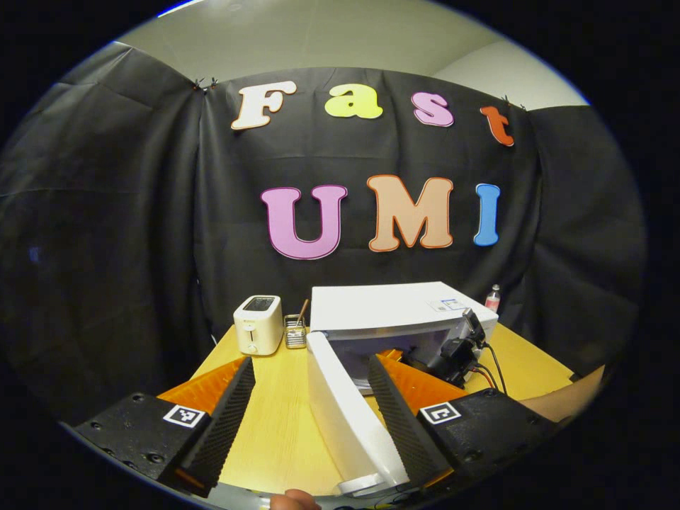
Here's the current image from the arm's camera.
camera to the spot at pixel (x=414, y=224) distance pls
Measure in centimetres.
About 78.6 centimetres
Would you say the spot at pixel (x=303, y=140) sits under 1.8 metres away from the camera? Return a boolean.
True
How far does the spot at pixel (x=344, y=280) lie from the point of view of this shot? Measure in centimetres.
About 81.4 centimetres
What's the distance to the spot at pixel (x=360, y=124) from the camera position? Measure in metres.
About 0.736 metres
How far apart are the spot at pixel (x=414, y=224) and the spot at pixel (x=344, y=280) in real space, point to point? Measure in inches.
About 13.6 inches
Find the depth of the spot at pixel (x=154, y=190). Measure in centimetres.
About 51.0 centimetres
